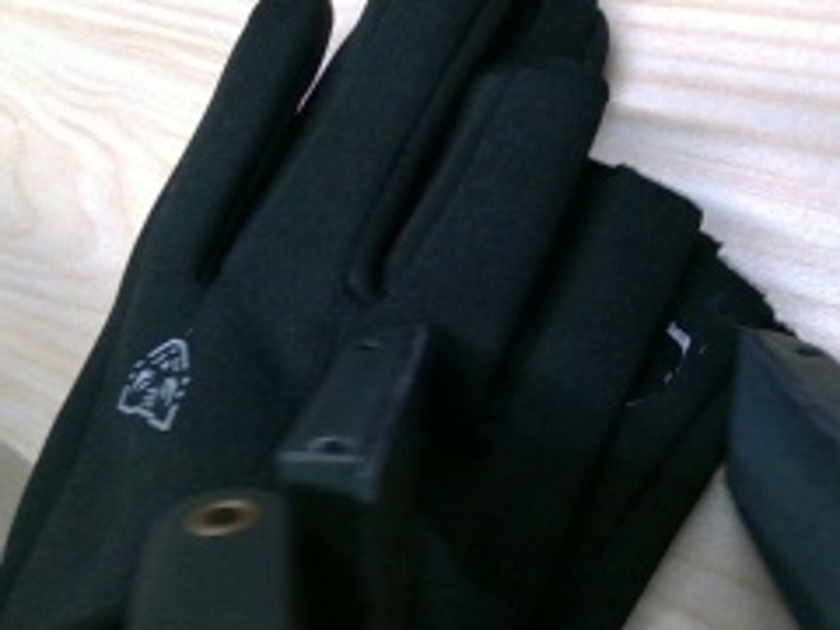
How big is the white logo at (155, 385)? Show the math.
Actual size ~ 1.0 cm
Edge pixels: (143, 415), (175, 341)
Size in pixels = sqrt((175 - 143)**2 + (415 - 341)**2) = 81 px
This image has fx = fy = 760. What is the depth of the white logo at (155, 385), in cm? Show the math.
Distance from the camera = focal length * actual size / size in pixels = 760 * 1.0 / 81 = 9.4 cm
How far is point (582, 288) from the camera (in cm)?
9.5
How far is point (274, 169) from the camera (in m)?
0.12
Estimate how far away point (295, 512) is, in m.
0.07
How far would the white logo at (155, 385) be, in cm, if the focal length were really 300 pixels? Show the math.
Distance from the camera = focal length * actual size / size in pixels = 300 * 1.0 / 81 = 3.7 cm
